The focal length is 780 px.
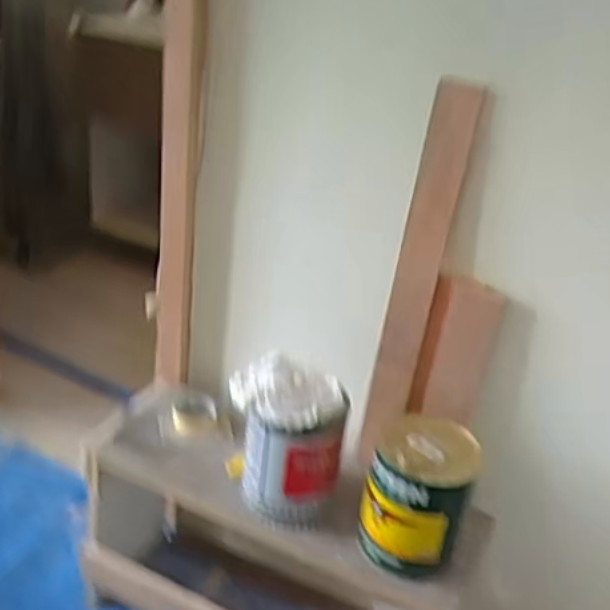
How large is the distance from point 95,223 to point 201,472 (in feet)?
5.230

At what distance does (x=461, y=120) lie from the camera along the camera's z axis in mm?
1140

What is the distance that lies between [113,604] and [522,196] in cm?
110.8

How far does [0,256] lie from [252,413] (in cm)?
181.1

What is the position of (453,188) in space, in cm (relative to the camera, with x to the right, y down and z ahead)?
(22.9, -18.0, 121.7)

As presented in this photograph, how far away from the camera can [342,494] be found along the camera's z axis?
4.203 ft

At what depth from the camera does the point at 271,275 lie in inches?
63.13

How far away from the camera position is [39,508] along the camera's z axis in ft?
5.810

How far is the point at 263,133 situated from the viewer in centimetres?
129.2

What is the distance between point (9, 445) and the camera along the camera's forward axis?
6.433 feet

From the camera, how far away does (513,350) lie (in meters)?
1.392

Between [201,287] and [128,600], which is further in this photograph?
[201,287]

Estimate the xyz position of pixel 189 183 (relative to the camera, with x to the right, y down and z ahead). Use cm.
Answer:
(-21.1, -22.3, 143.5)

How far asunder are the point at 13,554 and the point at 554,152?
1.355 m

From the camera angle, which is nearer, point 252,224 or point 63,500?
point 252,224

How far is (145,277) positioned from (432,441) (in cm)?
187.2

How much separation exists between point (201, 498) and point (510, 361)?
597mm

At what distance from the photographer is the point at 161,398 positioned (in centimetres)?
146.9

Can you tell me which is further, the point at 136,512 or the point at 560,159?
the point at 136,512

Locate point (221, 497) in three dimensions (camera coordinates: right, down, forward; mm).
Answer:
(-147, 339, 1367)

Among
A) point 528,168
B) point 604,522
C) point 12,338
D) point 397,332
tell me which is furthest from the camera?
point 12,338

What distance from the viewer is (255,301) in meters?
1.654

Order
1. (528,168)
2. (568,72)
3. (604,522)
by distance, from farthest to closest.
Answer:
(604,522), (528,168), (568,72)
